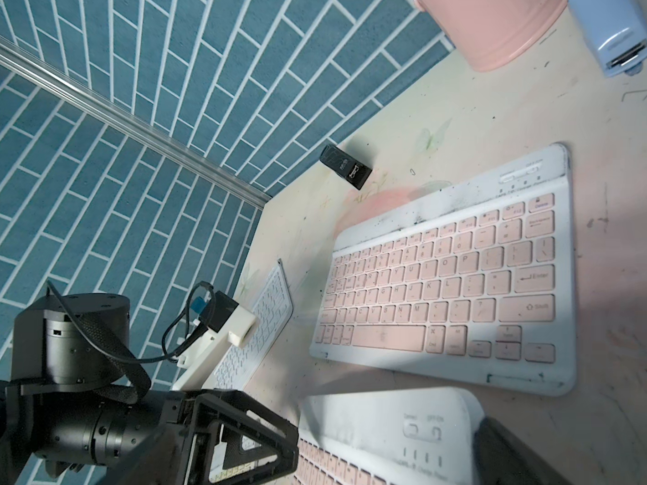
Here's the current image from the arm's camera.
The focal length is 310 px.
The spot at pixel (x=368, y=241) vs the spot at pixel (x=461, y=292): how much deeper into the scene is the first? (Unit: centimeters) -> around 11.9 centimetres
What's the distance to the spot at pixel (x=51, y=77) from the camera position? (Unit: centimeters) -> around 61.8 centimetres
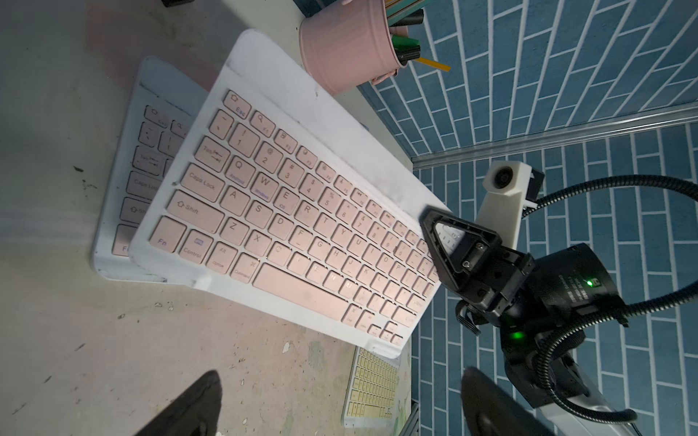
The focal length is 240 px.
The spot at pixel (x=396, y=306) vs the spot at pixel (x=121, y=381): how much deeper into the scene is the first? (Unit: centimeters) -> around 7.7 centimetres
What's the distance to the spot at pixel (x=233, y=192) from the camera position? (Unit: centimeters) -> around 15.4 centimetres
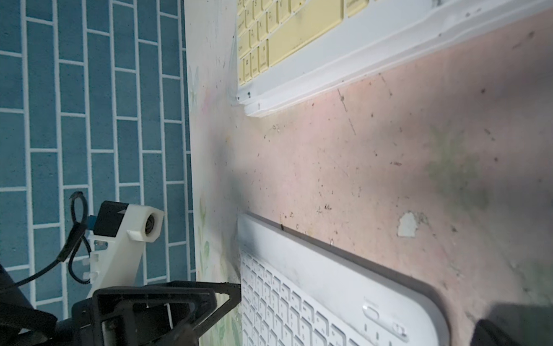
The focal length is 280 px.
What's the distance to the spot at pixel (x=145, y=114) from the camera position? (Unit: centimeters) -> around 64.0 centimetres
